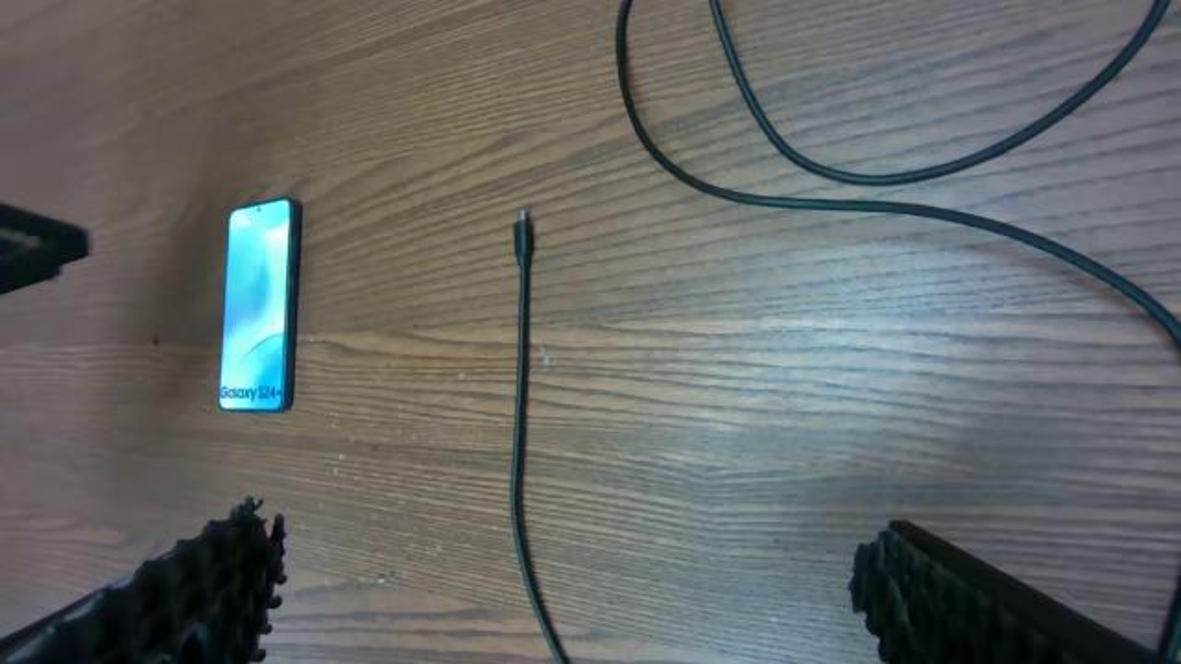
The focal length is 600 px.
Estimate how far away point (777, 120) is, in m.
0.300
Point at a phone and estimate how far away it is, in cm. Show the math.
Location: (264, 222)
Endpoints: (255, 409), (265, 201)
Size in the image = sqrt((265 - 255)**2 + (409 - 201)**2) = 208 px
Actual size ~ 15.7 cm
Depth = focal length * actual size / size in the image = 600 * 15.7 / 208 = 45.3 cm
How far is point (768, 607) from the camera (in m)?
0.281
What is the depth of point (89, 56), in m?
0.616
